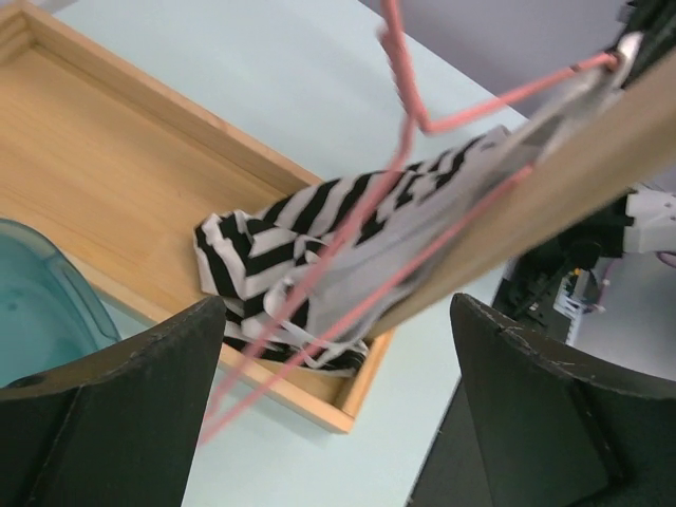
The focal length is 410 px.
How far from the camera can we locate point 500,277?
1.901 ft

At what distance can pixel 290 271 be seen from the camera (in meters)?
0.41

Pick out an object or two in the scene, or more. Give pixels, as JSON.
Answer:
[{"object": "hanger", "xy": [407, 138]}]

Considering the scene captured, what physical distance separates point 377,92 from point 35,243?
501 mm

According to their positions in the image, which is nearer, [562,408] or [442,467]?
[562,408]

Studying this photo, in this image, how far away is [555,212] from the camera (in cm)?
19.7

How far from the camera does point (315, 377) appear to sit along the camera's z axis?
17.68 inches

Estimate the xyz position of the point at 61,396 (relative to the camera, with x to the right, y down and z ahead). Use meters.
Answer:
(-0.044, 0.022, 0.065)

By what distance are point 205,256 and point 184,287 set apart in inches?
2.02

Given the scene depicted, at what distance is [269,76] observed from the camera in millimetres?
599

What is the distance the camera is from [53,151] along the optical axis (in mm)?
466

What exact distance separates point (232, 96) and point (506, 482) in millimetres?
573

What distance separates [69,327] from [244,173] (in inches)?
10.12

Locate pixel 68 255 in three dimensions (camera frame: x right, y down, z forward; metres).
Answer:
(-0.258, -0.002, 0.385)

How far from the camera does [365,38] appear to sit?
0.69 meters

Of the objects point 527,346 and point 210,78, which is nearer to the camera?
point 527,346

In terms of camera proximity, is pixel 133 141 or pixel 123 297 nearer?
pixel 123 297

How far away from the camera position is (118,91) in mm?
506
